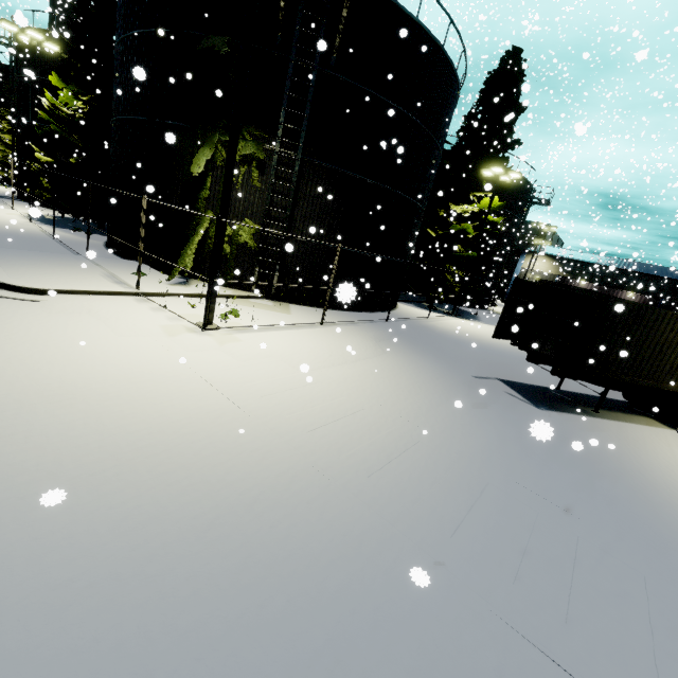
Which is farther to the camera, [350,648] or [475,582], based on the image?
[475,582]

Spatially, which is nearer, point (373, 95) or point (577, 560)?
point (577, 560)

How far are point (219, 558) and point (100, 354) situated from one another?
5.52 metres

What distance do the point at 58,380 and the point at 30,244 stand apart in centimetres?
1333

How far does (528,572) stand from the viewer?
4367 mm

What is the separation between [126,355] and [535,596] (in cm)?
816

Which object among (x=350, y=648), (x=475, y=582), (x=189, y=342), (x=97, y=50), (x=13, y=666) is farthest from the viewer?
(x=97, y=50)

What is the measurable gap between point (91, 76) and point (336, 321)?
20606 millimetres

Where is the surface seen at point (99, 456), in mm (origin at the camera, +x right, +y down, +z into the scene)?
(-3177, 1550, 4488)

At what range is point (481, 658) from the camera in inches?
128

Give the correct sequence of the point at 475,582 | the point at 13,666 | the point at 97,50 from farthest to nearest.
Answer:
the point at 97,50
the point at 475,582
the point at 13,666

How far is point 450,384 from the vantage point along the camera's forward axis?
35.0 ft

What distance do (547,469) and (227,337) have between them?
8.32 metres

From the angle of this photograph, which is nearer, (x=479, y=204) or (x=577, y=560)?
(x=577, y=560)

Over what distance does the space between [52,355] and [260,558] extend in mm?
5925

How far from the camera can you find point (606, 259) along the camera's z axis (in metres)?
54.7

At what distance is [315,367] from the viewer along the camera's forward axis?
9.20 m

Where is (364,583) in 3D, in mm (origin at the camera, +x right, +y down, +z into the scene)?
(283, 2663, 3697)

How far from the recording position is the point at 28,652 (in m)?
2.54

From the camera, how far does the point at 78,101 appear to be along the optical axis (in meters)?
21.1

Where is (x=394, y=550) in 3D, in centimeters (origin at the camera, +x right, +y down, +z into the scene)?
(69, 262, 420)

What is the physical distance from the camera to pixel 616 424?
35.6 feet

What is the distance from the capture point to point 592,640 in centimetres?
371
